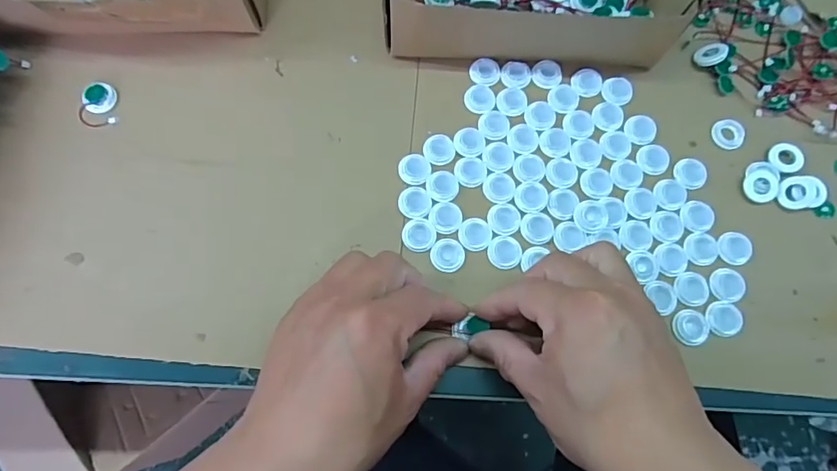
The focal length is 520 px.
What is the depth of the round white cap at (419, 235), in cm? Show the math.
Edges: (401, 235), (436, 235)
Physical span ≈ 2.4 cm
Span in pixels = 436 - 401 = 35 px
Depth = focal length × physical span / span in pixels = 520 × 2.4 / 35 = 35.7 cm
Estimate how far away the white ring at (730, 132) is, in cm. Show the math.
Edges: (710, 134), (745, 134)
Physical span ≈ 2.6 cm
Span in pixels = 745 - 710 = 35 px
Depth = focal length × physical span / span in pixels = 520 × 2.6 / 35 = 38.6 cm
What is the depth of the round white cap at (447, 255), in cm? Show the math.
Edges: (429, 255), (465, 255)
Physical span ≈ 2.4 cm
Span in pixels = 465 - 429 = 36 px
Depth = focal length × physical span / span in pixels = 520 × 2.4 / 36 = 34.7 cm
